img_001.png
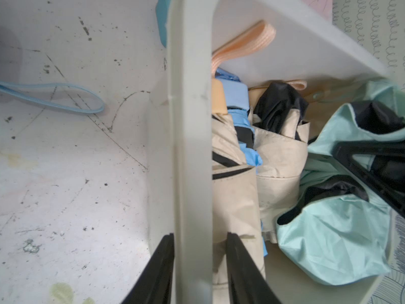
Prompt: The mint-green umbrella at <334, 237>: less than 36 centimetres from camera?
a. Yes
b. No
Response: a

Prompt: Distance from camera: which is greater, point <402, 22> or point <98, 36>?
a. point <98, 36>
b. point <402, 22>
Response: b

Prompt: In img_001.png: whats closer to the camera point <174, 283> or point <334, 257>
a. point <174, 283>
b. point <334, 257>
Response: a

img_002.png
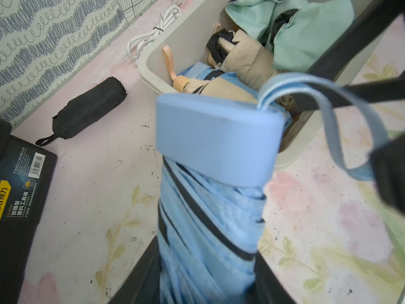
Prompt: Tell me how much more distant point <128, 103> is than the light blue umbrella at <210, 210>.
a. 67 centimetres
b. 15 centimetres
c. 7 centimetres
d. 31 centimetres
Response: d

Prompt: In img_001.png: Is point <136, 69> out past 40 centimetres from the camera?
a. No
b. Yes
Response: a

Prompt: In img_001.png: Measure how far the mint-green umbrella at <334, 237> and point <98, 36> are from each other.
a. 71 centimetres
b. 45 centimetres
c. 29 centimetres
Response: c

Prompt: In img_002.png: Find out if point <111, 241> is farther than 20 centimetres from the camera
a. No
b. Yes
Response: b

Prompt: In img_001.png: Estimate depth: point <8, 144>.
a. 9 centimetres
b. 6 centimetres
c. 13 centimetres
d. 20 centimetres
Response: c

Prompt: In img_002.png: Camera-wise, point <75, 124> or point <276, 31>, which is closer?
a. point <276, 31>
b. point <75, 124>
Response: a

